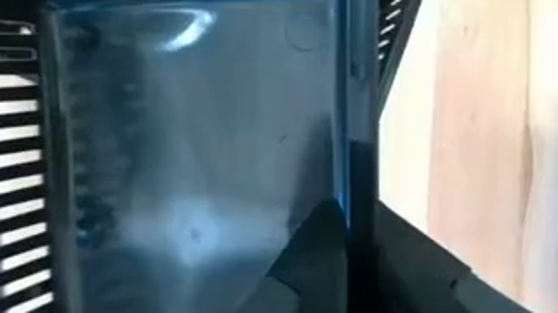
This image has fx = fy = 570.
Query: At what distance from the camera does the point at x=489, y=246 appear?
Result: It's roughly 26.4 cm from the lens.
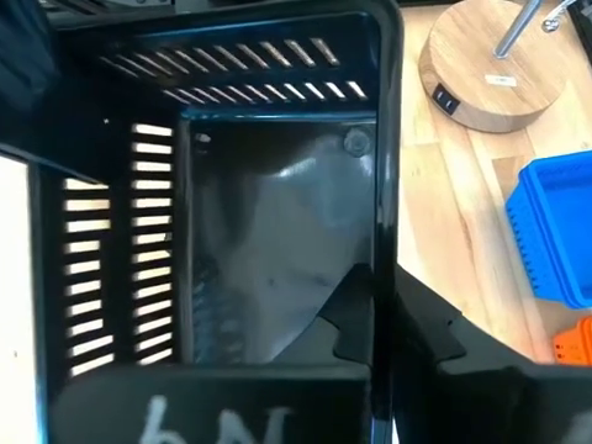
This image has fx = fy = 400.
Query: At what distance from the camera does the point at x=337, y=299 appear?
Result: It's roughly 8.3 cm from the lens.
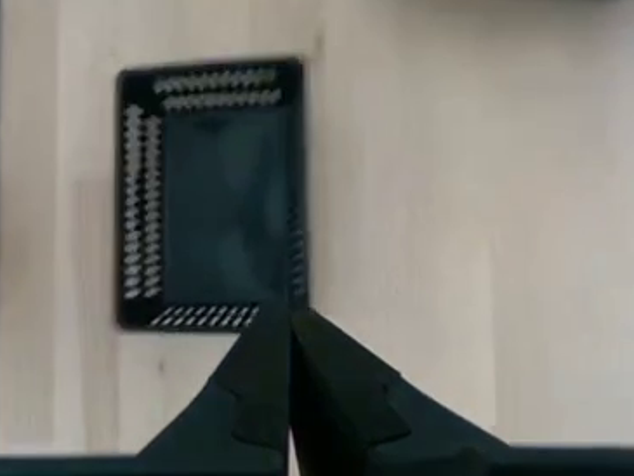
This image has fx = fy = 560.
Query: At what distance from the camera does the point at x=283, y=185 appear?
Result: It's roughly 37.1 cm from the lens.
